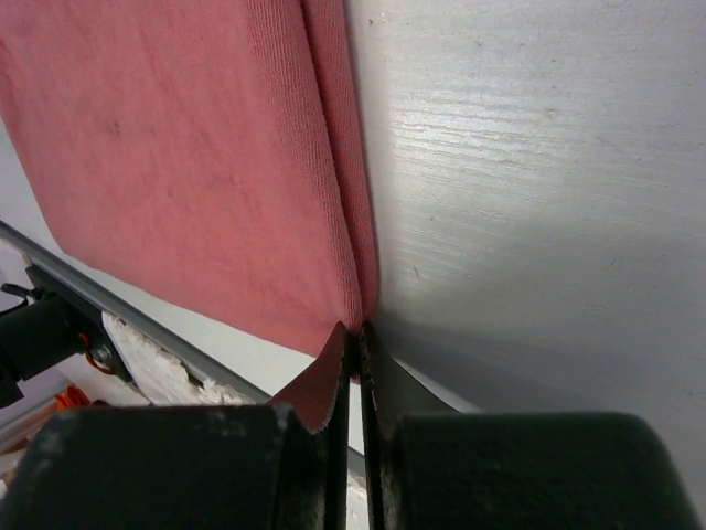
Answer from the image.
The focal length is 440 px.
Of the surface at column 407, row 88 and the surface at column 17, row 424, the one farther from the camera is the surface at column 17, row 424.
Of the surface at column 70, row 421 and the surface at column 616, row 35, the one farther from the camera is the surface at column 616, row 35.
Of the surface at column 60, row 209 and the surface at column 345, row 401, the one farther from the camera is the surface at column 60, row 209.
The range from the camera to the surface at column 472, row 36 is 84 millimetres.
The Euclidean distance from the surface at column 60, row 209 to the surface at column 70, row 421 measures 312 millimetres.
